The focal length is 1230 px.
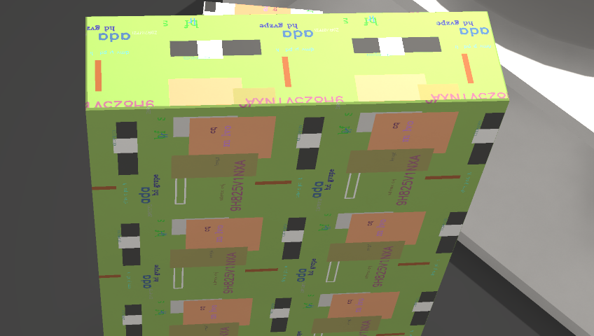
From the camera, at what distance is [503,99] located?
1.744ft

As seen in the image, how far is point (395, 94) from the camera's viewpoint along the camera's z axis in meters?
0.53

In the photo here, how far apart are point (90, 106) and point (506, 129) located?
45.6 cm

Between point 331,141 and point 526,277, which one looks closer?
point 331,141

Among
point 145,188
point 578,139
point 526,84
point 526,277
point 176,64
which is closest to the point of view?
point 176,64

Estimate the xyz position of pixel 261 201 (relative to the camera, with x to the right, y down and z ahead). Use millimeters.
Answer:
(-17, 16, 578)

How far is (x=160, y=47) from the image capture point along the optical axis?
530 millimetres

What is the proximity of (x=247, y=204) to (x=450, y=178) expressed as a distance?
0.317ft

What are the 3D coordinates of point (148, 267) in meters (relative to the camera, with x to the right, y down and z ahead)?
(-0.075, 0.050, 0.618)

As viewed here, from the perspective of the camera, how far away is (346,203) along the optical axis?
1.926 ft

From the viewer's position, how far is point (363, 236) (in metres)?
0.61

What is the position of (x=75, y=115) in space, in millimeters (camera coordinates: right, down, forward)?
(-160, -38, 883)

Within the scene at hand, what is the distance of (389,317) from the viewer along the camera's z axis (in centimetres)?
69.0

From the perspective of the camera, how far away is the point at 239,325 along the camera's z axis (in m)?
0.68

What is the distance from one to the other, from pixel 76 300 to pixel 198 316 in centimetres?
15.9

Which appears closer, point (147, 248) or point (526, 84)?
point (147, 248)

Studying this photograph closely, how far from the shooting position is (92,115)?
51.2 centimetres

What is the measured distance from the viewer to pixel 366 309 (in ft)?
2.23

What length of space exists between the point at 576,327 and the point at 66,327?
1.094ft

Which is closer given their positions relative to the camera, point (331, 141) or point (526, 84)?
point (331, 141)

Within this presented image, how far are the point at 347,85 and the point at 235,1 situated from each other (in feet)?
1.20

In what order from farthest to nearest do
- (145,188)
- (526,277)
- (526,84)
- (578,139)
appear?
(578,139), (526,277), (526,84), (145,188)

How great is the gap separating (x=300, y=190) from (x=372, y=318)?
14.3cm
